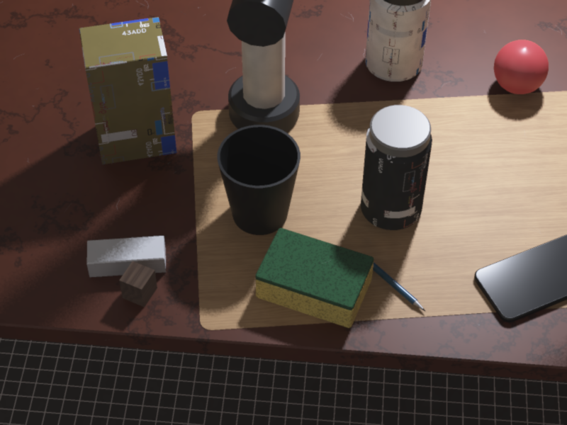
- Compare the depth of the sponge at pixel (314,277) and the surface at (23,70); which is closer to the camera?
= sponge at pixel (314,277)
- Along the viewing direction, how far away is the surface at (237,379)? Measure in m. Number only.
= 2.05
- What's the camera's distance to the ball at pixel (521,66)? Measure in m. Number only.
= 1.46
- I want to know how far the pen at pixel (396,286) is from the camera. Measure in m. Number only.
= 1.32
